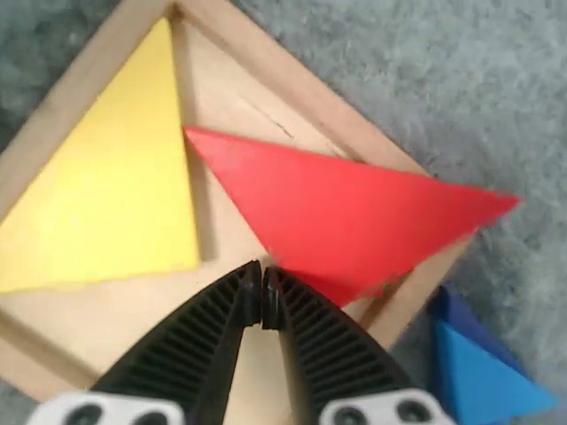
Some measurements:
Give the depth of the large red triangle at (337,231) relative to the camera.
4.8 in
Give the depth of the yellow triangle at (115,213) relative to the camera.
4.5 in
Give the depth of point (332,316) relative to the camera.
4.0 in
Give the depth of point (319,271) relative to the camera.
4.9 in
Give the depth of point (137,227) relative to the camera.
4.5 in
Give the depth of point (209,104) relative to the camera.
4.7 in
